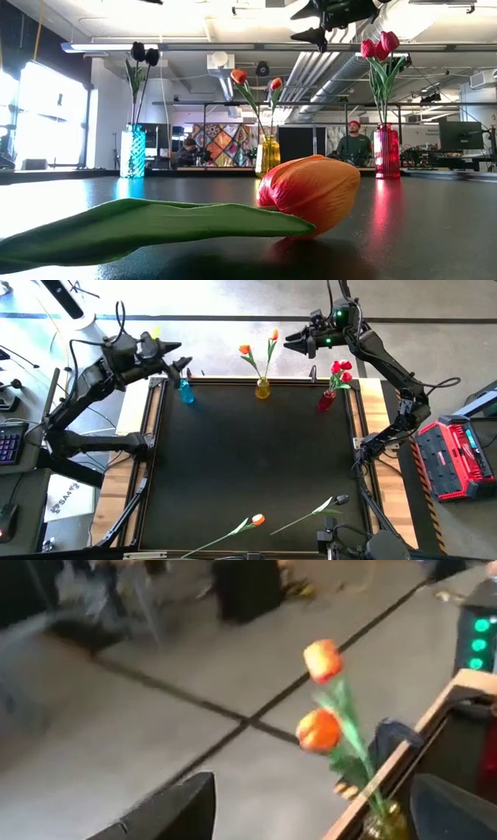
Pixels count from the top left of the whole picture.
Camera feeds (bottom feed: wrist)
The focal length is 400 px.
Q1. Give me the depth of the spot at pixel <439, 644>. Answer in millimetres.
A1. 2771 millimetres

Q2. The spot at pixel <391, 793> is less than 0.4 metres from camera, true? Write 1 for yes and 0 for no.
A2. 0

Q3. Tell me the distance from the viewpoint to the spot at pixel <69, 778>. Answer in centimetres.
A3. 232 centimetres

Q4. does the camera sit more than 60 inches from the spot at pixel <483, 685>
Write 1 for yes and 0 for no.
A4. 0

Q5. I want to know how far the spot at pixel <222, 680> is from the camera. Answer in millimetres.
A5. 2942 millimetres

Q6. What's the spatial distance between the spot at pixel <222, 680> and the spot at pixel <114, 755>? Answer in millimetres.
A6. 935 millimetres

